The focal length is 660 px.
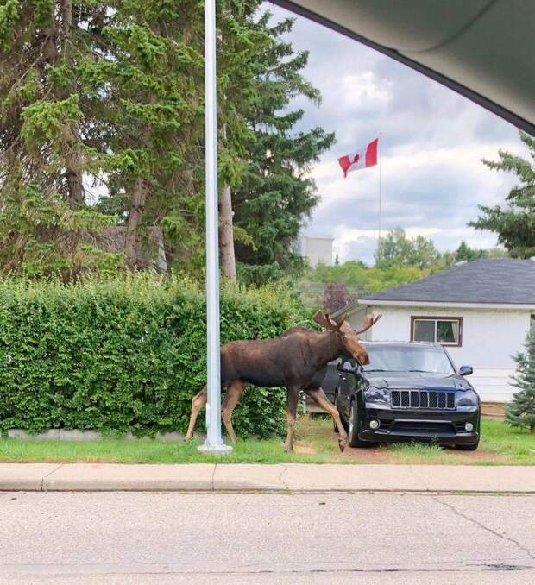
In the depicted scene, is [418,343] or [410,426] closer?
[410,426]

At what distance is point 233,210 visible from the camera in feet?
101

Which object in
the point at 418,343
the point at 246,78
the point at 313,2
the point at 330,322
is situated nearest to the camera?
the point at 313,2

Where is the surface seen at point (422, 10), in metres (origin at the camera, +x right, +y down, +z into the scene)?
(0.67, -1.21, 2.86)

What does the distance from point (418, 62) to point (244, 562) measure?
3886 mm

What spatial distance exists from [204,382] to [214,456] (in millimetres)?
1978

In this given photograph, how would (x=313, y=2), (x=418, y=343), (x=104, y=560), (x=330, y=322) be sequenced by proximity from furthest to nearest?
(x=418, y=343), (x=330, y=322), (x=104, y=560), (x=313, y=2)

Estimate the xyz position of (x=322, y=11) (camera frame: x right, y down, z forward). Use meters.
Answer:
(0.26, -1.33, 3.15)

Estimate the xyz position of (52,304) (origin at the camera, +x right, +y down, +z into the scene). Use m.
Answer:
(-3.70, 0.20, 11.41)

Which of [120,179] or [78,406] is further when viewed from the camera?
[120,179]

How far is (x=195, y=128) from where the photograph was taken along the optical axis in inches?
754

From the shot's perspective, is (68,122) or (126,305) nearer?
(126,305)

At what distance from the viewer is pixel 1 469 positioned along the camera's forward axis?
8680 millimetres

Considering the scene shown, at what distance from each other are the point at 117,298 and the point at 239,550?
6.75 metres

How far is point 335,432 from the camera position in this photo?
1319 cm

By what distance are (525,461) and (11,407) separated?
8364mm

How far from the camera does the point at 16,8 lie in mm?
16250

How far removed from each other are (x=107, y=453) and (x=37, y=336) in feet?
8.76

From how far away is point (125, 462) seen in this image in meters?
9.31

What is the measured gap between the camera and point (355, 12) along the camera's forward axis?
302cm

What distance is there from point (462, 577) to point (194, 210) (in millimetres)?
15329

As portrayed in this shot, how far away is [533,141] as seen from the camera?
37844 mm

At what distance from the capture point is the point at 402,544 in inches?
225
